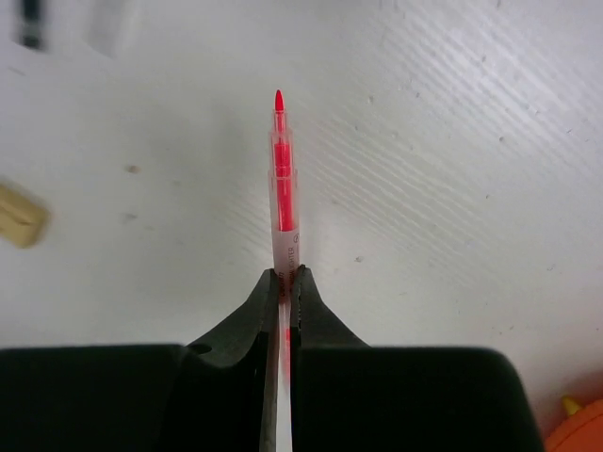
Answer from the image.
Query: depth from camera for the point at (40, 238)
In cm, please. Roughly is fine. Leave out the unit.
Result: 22
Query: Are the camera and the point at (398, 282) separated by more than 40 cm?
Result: No.
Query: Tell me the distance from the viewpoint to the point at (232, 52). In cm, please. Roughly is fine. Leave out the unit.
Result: 18
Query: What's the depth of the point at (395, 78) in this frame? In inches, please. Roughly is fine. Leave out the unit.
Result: 7
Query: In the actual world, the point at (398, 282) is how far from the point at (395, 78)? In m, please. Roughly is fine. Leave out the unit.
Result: 0.11
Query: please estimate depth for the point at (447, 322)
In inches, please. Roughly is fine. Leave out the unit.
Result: 8
